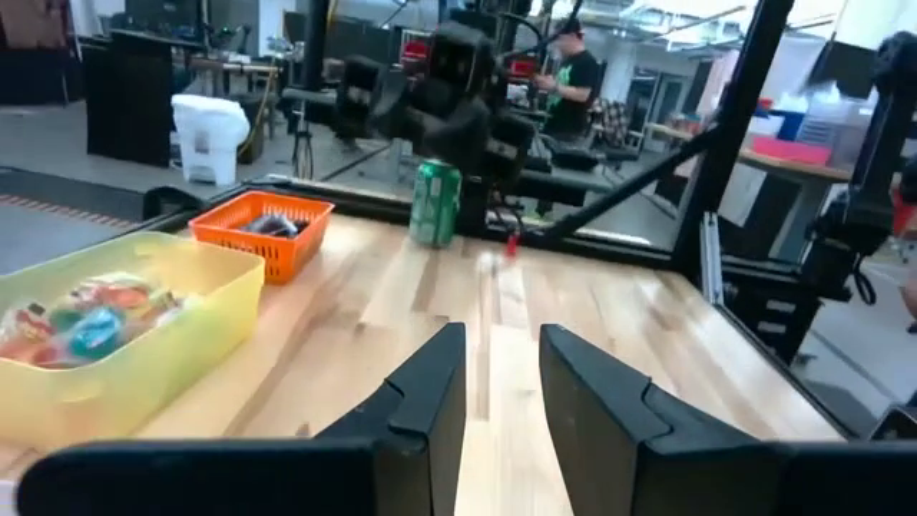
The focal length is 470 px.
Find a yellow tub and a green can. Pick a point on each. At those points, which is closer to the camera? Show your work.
Yellow tub: pixel (90, 402), depth ~ 25.1 cm
Green can: pixel (437, 184), depth ~ 64.5 cm
Depths: 25.1 < 64.5
Answer: yellow tub
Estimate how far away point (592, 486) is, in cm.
7.5
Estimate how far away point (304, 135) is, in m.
1.167
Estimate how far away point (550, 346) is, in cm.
9.4
